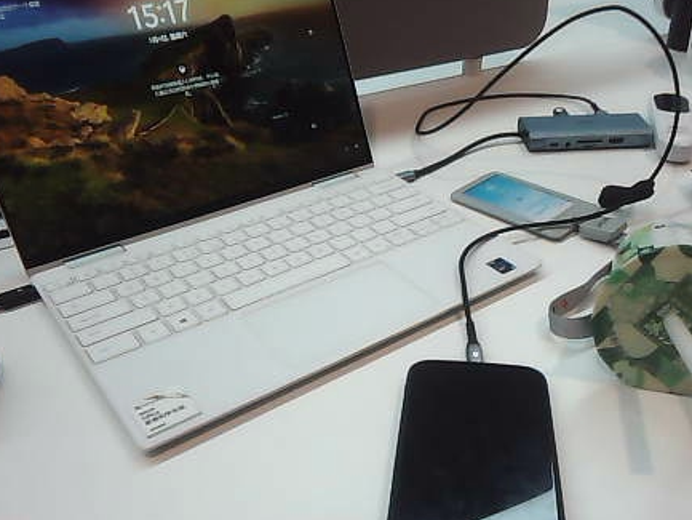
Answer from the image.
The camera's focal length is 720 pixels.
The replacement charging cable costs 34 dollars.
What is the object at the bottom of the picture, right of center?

It is a black phone with a cable plugged into it.

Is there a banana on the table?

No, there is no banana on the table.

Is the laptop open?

Yes, it is open.

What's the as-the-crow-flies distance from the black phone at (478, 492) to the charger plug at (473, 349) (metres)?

0.113

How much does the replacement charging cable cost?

34 dollars

